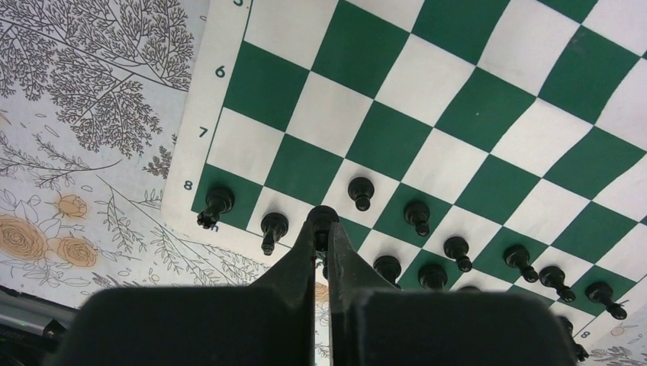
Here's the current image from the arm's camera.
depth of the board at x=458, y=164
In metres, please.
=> I'd estimate 0.191 m.
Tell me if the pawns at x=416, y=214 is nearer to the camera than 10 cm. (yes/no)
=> No
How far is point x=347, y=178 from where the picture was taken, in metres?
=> I'd say 0.199 m.
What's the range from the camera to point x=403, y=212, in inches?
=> Somewhere near 8.1 in.
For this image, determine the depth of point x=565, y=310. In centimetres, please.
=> Around 23.9 cm.
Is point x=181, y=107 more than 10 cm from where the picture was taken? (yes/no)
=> Yes
